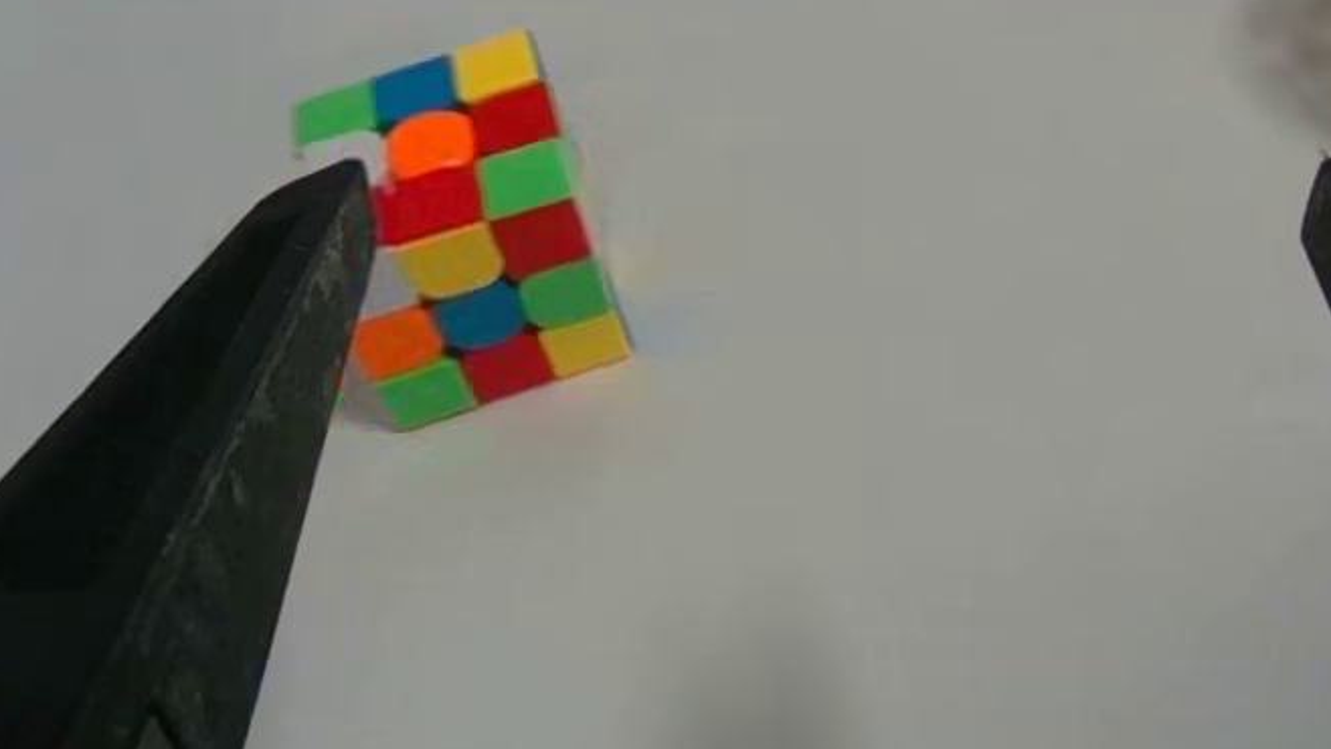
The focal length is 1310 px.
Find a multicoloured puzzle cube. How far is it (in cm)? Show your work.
Location: (494, 320)
Endpoints: (396, 68), (504, 395)
Span in the image = √((504 − 396)² + (395 − 68)²) = 344 px
True span ≈ 7.5 cm
Distance = focal length × true span / span in the image = 1310 × 7.5 / 344 = 28.6 cm
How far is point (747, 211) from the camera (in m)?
0.324
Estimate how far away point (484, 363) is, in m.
0.285
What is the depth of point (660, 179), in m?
0.337
